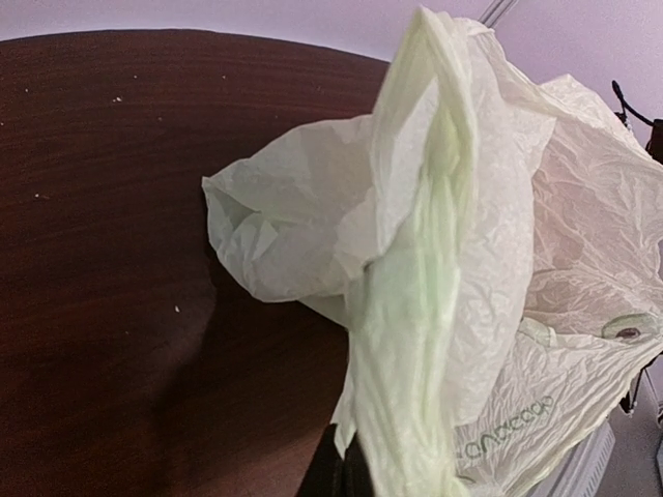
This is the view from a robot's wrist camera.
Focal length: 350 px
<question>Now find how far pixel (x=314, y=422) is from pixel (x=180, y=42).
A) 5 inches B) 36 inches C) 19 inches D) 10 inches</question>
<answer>C)</answer>
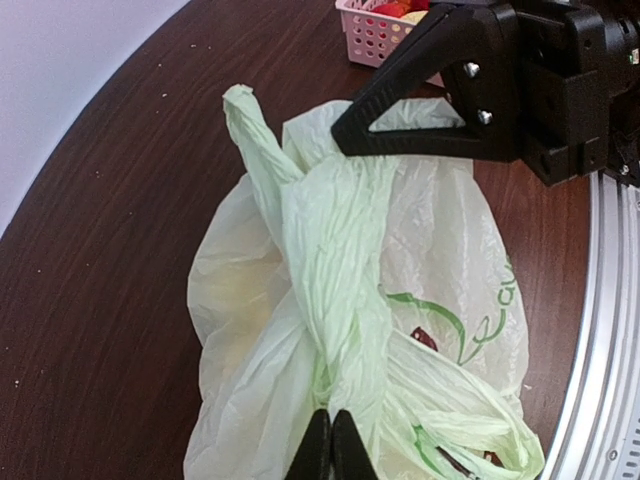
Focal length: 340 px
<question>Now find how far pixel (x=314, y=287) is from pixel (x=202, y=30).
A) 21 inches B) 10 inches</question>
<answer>A)</answer>
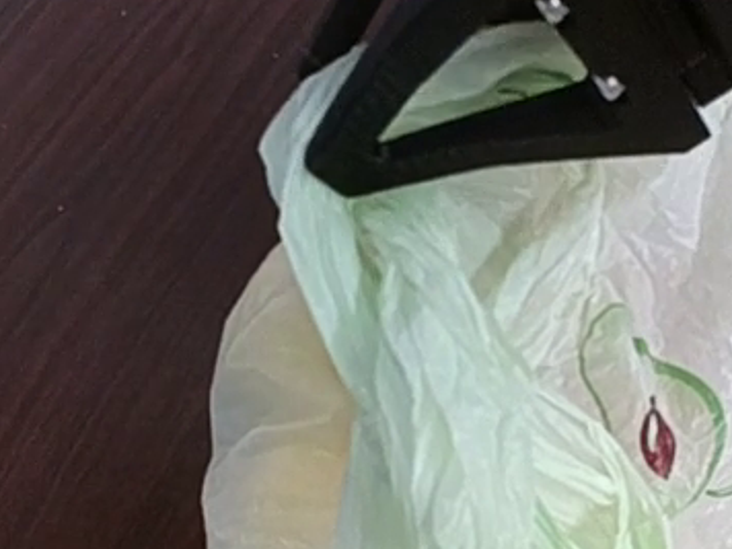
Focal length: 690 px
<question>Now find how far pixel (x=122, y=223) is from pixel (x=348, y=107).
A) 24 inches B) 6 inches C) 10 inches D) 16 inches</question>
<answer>C)</answer>
